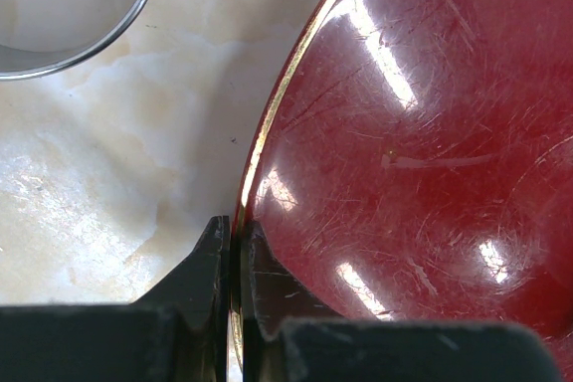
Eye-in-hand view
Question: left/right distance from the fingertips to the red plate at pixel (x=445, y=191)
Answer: 79 mm right.

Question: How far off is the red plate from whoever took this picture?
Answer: 160 mm.

